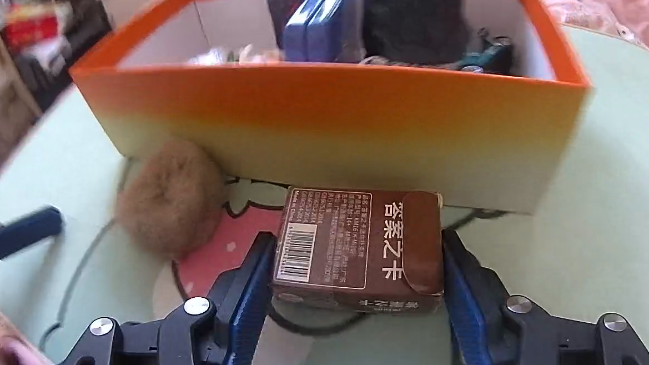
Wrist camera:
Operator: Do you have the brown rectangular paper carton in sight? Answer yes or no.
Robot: yes
